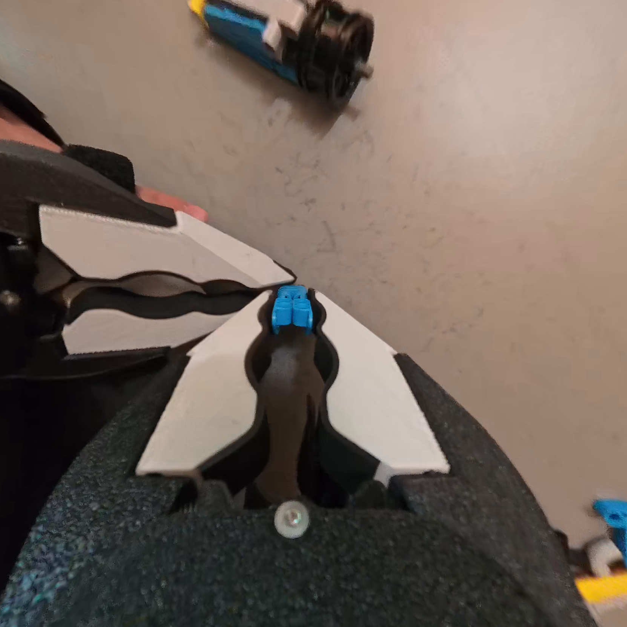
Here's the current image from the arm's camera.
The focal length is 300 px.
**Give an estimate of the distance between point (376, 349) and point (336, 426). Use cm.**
That's roughly 3.3 cm.

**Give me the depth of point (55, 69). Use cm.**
17.7 cm.

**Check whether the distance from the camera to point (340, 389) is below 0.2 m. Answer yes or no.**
Yes.

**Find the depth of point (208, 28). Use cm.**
I'd estimate 15.8 cm.

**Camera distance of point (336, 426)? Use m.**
Roughly 0.071 m from the viewpoint.

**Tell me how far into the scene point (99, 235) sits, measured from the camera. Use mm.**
Maybe 101 mm.

